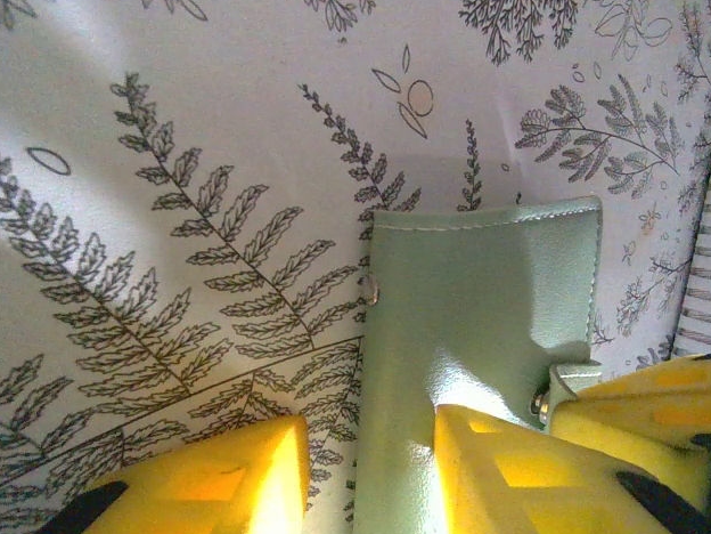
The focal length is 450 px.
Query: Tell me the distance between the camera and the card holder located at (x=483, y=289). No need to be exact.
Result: The camera is 10 centimetres from the card holder located at (x=483, y=289).
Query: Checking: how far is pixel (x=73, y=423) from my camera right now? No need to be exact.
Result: 7 centimetres, roughly.
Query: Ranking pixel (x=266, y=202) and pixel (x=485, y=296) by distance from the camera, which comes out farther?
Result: pixel (x=485, y=296)
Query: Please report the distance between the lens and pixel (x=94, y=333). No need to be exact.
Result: Close to 7 centimetres.
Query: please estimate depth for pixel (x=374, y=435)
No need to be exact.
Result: Close to 10 centimetres.
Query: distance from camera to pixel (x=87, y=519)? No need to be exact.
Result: 6 centimetres or so.
